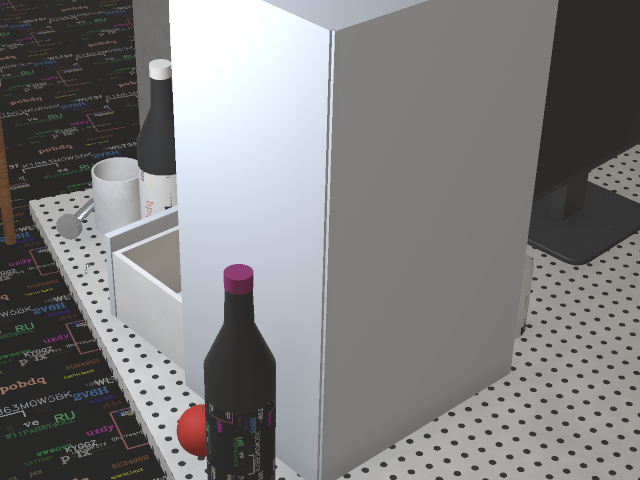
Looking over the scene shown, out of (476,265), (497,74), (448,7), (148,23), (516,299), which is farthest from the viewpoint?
(148,23)

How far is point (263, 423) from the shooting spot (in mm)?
1324

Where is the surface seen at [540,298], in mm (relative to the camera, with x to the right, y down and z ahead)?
(310, 82, 1762)

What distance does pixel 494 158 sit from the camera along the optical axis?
1389mm

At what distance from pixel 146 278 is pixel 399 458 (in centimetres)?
39.3

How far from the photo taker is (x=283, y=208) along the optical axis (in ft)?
4.209

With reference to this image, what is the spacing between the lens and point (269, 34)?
1.200 meters

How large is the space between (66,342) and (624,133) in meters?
1.476

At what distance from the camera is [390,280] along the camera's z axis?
1350 mm

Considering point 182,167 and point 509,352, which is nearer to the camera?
point 182,167

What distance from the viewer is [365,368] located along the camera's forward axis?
4.548 ft

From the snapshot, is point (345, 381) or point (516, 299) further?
point (516, 299)

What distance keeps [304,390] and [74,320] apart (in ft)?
5.530

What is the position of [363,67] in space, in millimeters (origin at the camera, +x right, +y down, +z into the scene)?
(41, -162, 1178)

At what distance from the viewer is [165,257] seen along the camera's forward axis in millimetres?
1691

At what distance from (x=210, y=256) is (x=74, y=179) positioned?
2.195 m

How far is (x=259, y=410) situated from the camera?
1.310m
